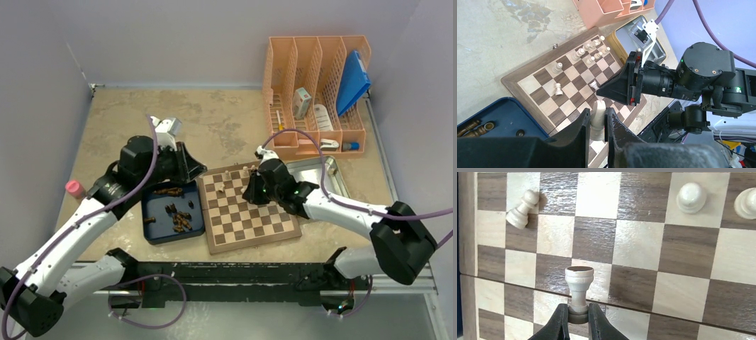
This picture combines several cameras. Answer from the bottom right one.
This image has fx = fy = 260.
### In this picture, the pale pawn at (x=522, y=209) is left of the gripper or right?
left

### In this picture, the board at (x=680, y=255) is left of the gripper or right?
right

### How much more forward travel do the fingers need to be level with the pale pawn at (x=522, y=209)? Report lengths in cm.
~7.7 centimetres

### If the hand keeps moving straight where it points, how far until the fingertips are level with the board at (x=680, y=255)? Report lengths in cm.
~2.8 centimetres

